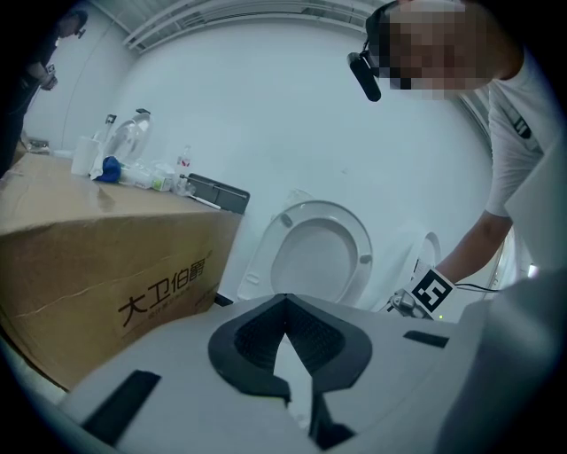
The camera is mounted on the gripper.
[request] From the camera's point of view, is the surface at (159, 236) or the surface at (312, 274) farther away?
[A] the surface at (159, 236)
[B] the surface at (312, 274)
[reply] [B]
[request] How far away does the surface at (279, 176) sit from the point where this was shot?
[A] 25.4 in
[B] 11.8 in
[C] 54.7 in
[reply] [A]
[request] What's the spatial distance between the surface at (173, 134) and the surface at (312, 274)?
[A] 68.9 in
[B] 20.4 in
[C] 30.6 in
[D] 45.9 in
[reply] [D]
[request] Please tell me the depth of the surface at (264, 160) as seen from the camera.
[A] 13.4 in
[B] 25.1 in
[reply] [B]
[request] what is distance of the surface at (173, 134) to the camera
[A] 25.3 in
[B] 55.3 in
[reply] [A]
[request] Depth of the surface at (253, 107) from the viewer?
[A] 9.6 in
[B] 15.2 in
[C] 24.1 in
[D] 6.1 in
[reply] [C]
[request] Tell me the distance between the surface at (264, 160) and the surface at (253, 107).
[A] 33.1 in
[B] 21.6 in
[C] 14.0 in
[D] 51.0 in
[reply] [C]
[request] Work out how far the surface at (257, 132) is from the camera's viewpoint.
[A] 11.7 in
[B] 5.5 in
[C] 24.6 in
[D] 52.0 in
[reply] [C]
